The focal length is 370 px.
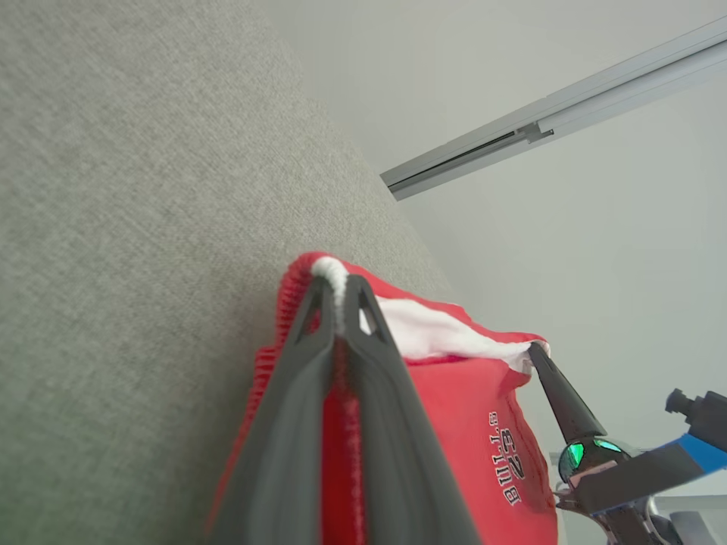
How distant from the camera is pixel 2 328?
0.233 feet

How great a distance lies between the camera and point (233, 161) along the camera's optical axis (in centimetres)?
14.3

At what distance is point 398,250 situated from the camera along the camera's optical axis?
26.9cm

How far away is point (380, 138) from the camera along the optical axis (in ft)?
1.889

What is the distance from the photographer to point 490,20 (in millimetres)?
443

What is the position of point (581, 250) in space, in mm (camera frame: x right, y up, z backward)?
(389, 40, -668)

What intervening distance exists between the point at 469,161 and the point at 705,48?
31.0 centimetres

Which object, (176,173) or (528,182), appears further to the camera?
(528,182)

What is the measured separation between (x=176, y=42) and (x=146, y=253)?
92mm

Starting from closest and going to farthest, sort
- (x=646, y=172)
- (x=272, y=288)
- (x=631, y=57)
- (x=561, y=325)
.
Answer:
(x=272, y=288) → (x=631, y=57) → (x=646, y=172) → (x=561, y=325)

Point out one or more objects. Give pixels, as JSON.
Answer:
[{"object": "garment", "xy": [470, 409]}]

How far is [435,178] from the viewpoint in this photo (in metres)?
0.617

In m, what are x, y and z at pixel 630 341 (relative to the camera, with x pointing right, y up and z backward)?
(0.578, -0.150, -0.812)

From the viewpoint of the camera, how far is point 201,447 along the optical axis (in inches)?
3.95

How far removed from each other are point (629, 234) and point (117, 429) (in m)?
0.752

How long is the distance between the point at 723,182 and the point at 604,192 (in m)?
0.164

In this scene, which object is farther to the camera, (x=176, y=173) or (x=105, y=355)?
(x=176, y=173)

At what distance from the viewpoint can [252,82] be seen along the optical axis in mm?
173
